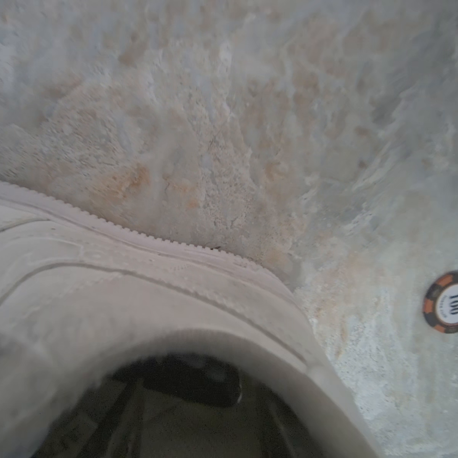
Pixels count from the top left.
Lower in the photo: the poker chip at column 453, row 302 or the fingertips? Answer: The fingertips
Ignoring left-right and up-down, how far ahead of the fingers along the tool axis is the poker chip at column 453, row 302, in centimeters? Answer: Approx. 8.1 cm
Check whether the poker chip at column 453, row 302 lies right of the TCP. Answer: Yes
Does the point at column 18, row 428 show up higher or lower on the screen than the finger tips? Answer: Lower
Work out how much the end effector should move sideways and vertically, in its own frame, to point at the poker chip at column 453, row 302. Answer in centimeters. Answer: 17.5 cm right / 2.5 cm down
